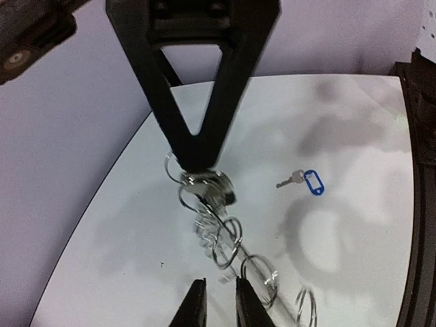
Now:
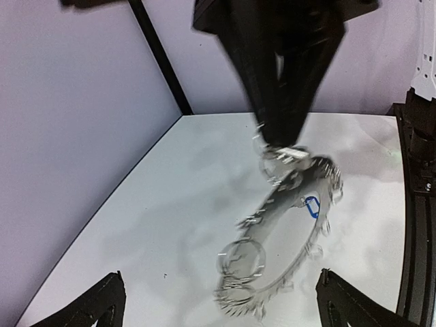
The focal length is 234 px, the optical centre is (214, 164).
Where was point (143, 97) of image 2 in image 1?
[127, 74]
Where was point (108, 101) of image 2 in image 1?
[90, 84]
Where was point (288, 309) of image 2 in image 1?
[286, 295]
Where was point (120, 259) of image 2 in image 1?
[118, 247]
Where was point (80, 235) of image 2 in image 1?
[79, 225]
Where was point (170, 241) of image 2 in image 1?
[165, 225]
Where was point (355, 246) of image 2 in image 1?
[357, 224]
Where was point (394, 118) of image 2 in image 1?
[397, 78]
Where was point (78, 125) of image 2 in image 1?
[62, 114]
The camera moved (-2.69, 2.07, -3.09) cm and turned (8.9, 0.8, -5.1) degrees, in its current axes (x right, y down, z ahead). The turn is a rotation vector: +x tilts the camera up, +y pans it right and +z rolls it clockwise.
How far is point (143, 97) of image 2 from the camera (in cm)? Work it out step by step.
In image 1: (127, 74)
Lens distortion: too large to triangulate
Depth ≈ 73.2 cm
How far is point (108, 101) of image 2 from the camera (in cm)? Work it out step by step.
In image 1: (90, 84)
Lens distortion: too large to triangulate
Depth ≈ 63.2 cm
